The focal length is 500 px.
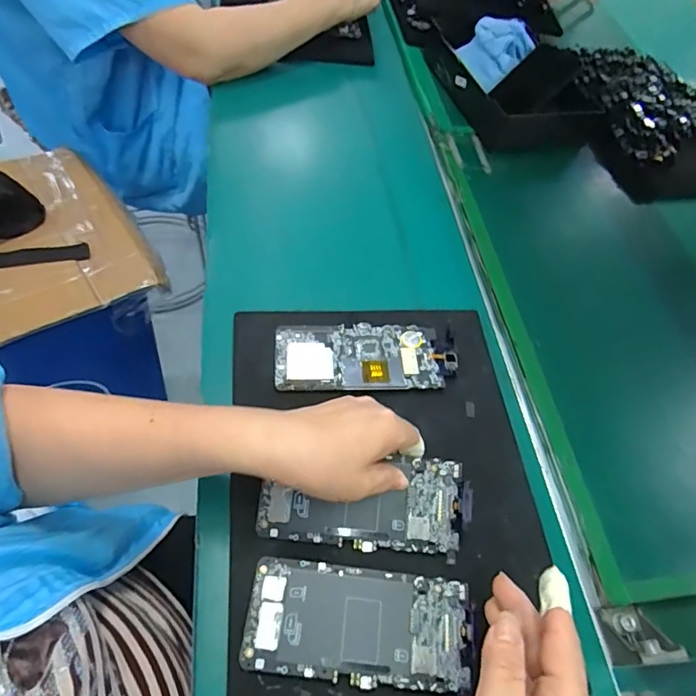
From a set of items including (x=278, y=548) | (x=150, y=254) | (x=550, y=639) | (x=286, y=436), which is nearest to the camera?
(x=550, y=639)

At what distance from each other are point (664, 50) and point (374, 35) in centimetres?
92.8

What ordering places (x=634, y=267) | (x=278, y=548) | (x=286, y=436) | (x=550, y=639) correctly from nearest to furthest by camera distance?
(x=550, y=639)
(x=286, y=436)
(x=278, y=548)
(x=634, y=267)

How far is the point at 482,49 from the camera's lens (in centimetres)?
72.6

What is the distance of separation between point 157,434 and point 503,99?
66.4 centimetres

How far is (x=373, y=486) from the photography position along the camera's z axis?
35.4 centimetres

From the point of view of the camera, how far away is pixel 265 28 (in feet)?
2.386

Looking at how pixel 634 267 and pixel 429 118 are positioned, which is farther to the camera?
pixel 634 267

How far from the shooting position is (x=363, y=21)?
807mm

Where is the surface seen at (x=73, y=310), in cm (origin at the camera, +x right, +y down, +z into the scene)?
(-35.9, -4.7, 66.7)

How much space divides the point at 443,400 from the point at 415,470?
8.9 centimetres

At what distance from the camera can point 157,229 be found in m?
1.544

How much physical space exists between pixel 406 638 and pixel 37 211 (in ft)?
2.468

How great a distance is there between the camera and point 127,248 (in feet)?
2.377

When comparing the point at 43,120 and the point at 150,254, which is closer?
the point at 150,254

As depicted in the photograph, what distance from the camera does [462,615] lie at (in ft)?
1.172

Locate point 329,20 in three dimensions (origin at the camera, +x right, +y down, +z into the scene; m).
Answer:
(-0.025, -0.469, 0.745)

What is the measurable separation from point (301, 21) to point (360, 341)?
0.527 meters

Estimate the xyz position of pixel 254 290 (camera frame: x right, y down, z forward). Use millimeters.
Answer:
(-120, -73, 658)

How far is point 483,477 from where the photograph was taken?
1.435ft

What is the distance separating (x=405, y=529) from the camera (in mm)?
388

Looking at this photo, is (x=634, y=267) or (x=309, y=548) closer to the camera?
(x=309, y=548)

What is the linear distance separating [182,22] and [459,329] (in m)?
0.546
